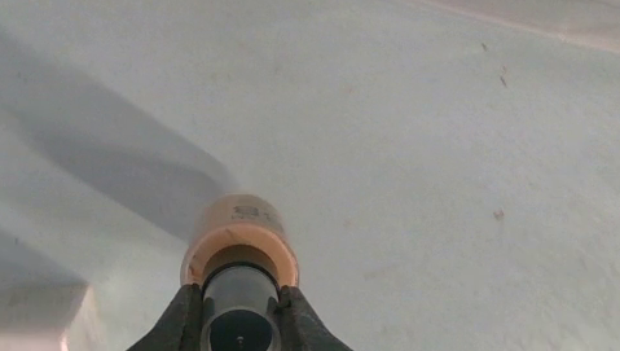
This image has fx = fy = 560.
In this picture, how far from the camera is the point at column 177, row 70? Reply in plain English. The distance between the lens and the point at column 177, row 70 is 220 mm.
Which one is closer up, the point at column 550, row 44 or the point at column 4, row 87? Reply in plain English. Out of the point at column 550, row 44 and the point at column 4, row 87, closest to the camera is the point at column 4, row 87.
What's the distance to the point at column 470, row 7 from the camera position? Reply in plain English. Looking through the camera, the point at column 470, row 7 is about 239 mm away.
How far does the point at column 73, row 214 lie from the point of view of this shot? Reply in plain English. From the viewpoint of this photo, the point at column 73, row 214 is 219 mm away.
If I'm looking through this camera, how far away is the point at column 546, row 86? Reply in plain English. The camera depth at the point at column 546, row 86 is 250 mm.
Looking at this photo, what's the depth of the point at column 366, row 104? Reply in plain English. The estimated depth of the point at column 366, row 104 from the camera is 236 mm.
